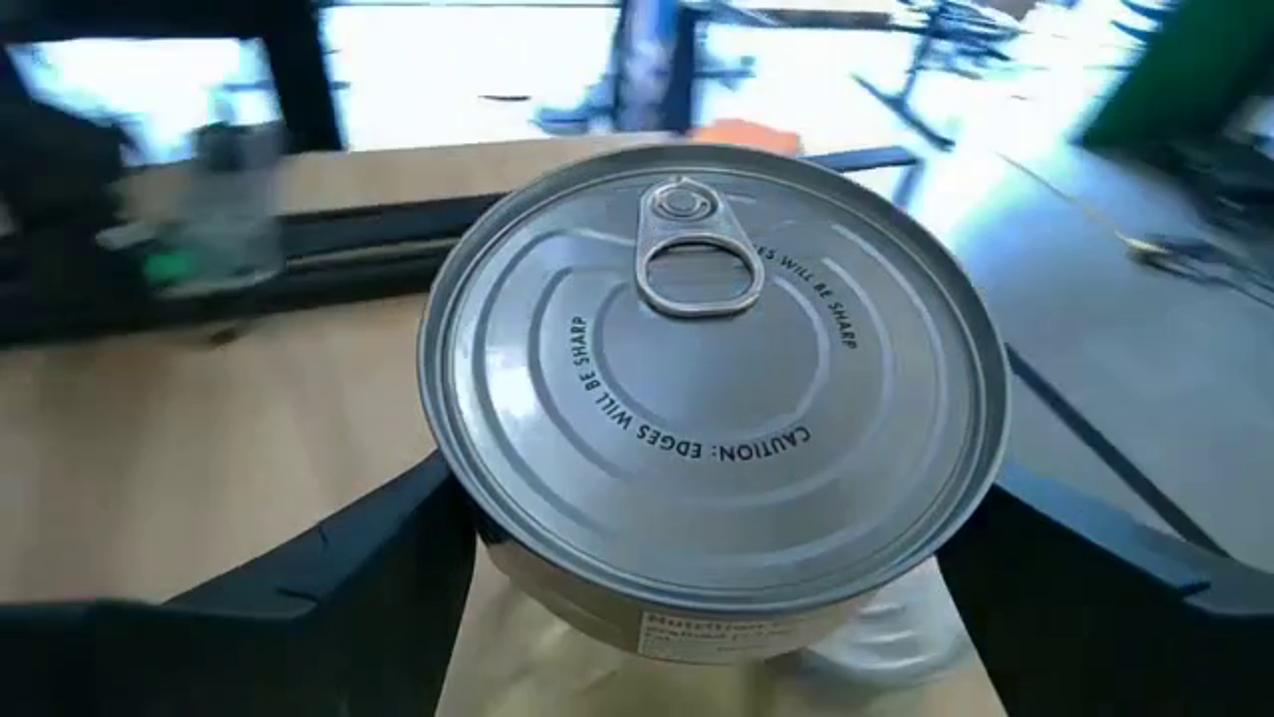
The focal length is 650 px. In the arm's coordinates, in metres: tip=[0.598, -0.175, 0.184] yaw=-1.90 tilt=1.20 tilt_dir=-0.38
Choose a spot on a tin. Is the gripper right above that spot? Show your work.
Tin: at (713, 399)
Where the gripper would land: (708, 469)
Error right in the picture ≈ -0.005 m
Error up in the picture ≈ -0.007 m, after correcting for the viewing angle (in raw pixels, the point is above the landing spot)
Picture right, in the arm's axes = (cos(yaw), sin(yaw)) = (cos(-1.90), sin(-1.90)) = (-0.323, -0.946)
Picture up, in the arm's axes = (-sin(yaw), cos(yaw)) = (0.946, -0.323)
Move = error right × picture right + error up × picture up = -0.005 × (-0.323, -0.946) + (-0.007) × (0.946, -0.323) = (-0.005, 0.007) m
New position = tip + move = (0.598, -0.175) + (-0.005, 0.007) = (0.593, -0.168) m
Length of the move = √((-0.005)² + 0.007²) = 0.009 m
Lined up (within 0.02 m)? 0.009 < 0.02, so yes
